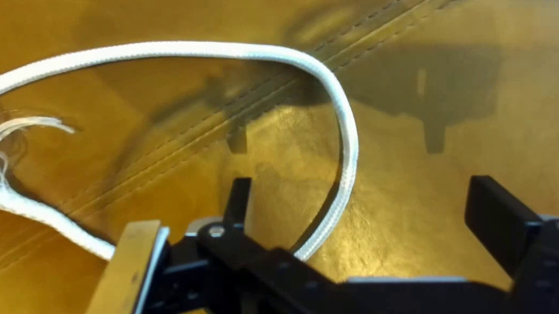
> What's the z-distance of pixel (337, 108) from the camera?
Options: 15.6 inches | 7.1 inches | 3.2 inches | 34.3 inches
7.1 inches
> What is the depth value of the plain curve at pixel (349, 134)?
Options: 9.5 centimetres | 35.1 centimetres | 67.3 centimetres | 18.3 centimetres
18.3 centimetres
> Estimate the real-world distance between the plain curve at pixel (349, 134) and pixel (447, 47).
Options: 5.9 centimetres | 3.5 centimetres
5.9 centimetres
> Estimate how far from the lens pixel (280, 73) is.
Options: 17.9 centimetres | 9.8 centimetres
17.9 centimetres
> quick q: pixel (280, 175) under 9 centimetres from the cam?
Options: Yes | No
No
